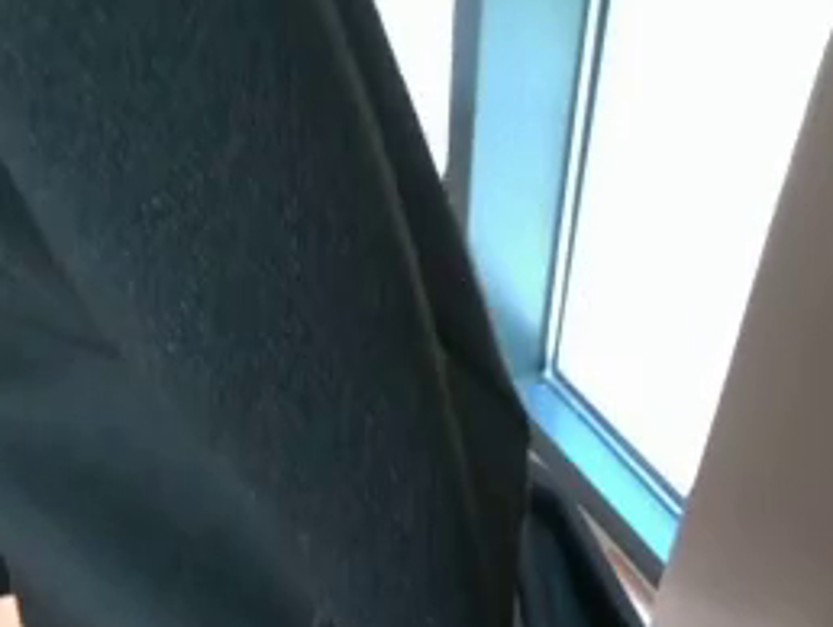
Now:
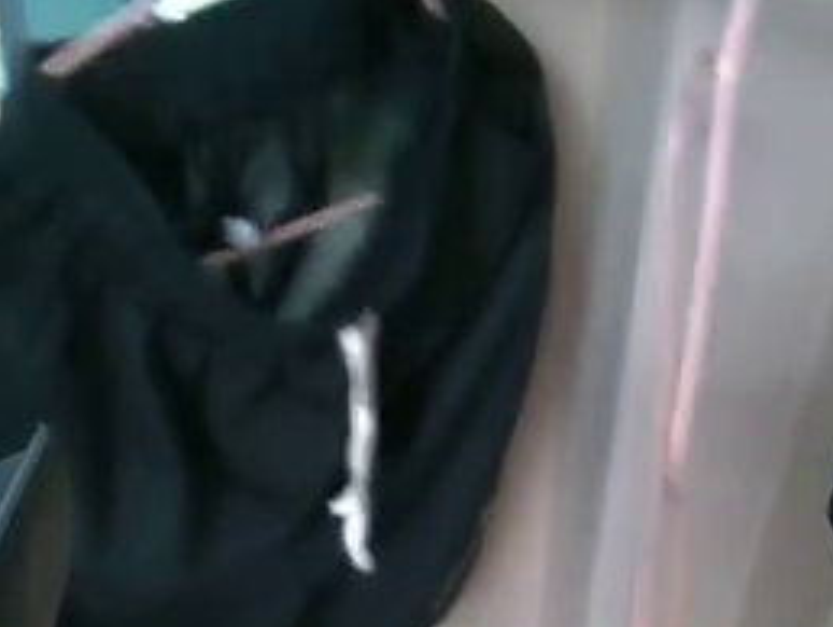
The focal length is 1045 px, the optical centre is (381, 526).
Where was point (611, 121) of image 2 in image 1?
out of view
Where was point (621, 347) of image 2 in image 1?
out of view
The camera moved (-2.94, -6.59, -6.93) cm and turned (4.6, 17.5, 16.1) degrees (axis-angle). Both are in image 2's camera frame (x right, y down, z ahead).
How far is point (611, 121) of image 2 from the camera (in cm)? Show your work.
Match in image 1: out of view, so can't triangulate
Depth: about 64.0 cm
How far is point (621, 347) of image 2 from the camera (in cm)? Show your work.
Match in image 1: out of view, so can't triangulate
Depth: about 70.7 cm
